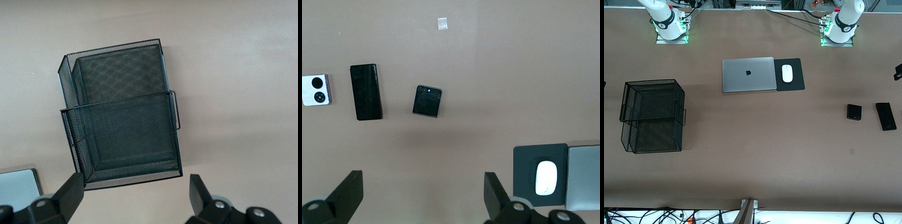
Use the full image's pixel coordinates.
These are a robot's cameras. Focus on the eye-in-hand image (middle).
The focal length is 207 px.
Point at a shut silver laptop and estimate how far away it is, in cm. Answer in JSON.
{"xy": [587, 175], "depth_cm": 61.2}
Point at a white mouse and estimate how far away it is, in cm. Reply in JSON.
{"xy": [546, 178], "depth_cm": 61.1}
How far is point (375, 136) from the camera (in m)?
0.608
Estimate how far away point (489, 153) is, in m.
0.613
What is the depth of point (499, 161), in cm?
61.7
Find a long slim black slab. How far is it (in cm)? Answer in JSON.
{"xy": [366, 92], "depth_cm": 57.2}
